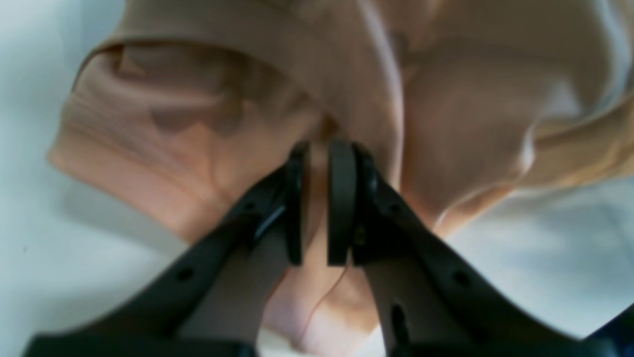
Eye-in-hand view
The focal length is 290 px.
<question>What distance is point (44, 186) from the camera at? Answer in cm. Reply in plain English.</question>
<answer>From where the picture was taken, point (44, 186) is about 19.3 cm away.</answer>
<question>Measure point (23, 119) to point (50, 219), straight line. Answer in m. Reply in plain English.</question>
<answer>Going straight from point (23, 119) to point (50, 219) covers 0.070 m.</answer>
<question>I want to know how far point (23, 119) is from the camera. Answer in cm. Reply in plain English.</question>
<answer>The depth of point (23, 119) is 19.5 cm.</answer>
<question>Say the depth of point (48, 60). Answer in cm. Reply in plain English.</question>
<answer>The range from the camera to point (48, 60) is 19.1 cm.</answer>
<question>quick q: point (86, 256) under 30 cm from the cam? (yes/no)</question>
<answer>yes</answer>
